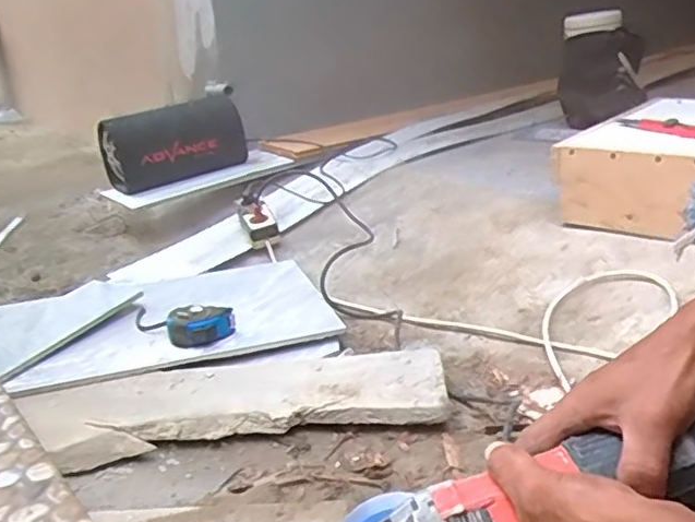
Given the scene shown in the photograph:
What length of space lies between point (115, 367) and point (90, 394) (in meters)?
0.069

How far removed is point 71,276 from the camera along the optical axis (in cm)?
130.4

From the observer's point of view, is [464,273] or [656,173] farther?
[464,273]

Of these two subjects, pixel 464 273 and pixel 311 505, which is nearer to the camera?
pixel 311 505

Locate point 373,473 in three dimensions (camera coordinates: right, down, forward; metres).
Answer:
(0.027, 0.217, 0.703)

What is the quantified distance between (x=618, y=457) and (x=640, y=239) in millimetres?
684

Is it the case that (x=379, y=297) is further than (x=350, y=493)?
Yes

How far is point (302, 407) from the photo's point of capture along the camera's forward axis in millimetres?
778

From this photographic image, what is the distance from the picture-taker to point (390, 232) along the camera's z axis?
1.226 meters

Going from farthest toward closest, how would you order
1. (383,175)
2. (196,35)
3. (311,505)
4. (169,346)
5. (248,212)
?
(196,35)
(383,175)
(248,212)
(169,346)
(311,505)

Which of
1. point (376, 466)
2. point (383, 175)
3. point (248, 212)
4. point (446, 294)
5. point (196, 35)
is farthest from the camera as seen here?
point (196, 35)

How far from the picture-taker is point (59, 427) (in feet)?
2.495

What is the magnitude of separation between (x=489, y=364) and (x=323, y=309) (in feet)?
0.876

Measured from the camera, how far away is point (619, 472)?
1.245 ft

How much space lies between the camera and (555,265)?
39.37 inches

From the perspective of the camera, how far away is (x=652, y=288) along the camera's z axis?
0.887m

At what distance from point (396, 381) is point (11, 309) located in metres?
0.658

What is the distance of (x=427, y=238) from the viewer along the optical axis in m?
1.183

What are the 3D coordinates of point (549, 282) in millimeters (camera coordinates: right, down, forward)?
(287, 30, 973)

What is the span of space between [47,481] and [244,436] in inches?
7.98

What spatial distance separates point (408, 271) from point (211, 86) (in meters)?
0.831

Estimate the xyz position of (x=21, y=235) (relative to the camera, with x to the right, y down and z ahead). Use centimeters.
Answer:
(-71.5, -5.6, 151.1)

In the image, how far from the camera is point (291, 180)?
149.3 centimetres
